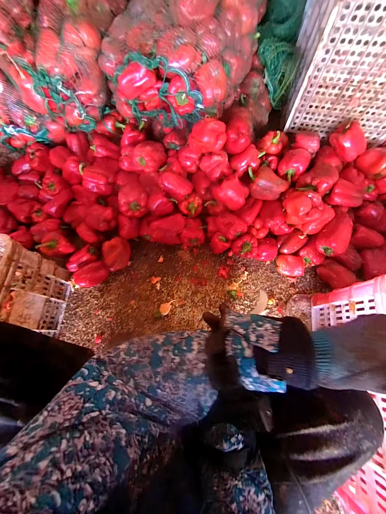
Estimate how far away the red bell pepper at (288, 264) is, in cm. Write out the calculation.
Endpoints: (276, 266), (305, 266)
Real span: about 10.3 cm
Span in the image = 305 - 276 = 29 px
Focal length: about 210 px
Distance = focal length * real span / span in the image = 210 * 10.3 / 29 = 74.6 cm
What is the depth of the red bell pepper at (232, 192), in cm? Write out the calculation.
Endpoints: (221, 182), (242, 206)
Real span: about 10.5 cm
Span in the image = sqrt((242 - 221)^2 + (206 - 182)^2) = 32 px
Distance = focal length * real span / span in the image = 210 * 10.5 / 32 = 68.9 cm
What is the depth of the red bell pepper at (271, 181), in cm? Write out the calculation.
Endpoints: (258, 169), (286, 190)
Real span: about 11.3 cm
Span in the image = sqrt((286 - 258)^2 + (190 - 169)^2) = 35 px
Distance = focal length * real span / span in the image = 210 * 11.3 / 35 = 67.8 cm
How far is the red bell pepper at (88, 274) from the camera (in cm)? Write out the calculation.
Endpoints: (75, 284), (105, 266)
Real span: about 12.8 cm
Span in the image = sqrt((105 - 75)^2 + (284 - 266)^2) = 35 px
Distance = focal length * real span / span in the image = 210 * 12.8 / 35 = 76.8 cm
